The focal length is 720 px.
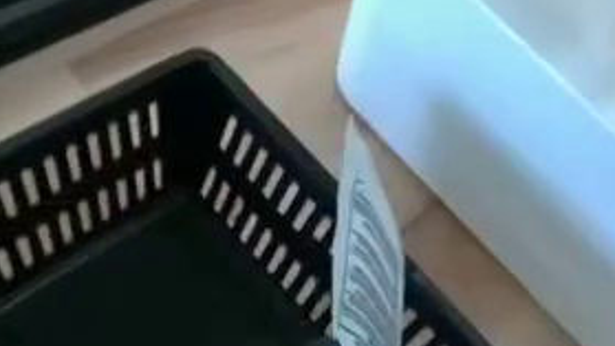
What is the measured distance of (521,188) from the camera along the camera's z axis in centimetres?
23.3

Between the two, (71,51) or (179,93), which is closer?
(179,93)

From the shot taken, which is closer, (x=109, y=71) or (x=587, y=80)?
(x=109, y=71)

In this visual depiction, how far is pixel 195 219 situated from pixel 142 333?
0.142ft

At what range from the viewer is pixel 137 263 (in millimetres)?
223

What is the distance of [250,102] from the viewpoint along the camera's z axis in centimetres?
20.5

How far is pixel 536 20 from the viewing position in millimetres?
333

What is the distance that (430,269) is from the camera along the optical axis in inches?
9.98

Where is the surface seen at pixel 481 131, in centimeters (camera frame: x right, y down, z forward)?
(5.6, -1.3, 23.3)

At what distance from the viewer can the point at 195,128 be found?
0.724 feet

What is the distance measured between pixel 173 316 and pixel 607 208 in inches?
5.24

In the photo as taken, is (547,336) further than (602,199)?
Yes

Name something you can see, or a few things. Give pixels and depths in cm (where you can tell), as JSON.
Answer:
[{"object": "black bin", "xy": [106, 327], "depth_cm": 21.0}, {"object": "white packet", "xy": [353, 340]}]

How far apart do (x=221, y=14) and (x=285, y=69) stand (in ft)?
0.116

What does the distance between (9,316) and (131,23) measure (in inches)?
4.97

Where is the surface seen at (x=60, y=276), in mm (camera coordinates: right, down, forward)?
(-76, 32, 215)

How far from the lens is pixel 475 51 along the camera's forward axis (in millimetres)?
219

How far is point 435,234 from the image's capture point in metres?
0.263
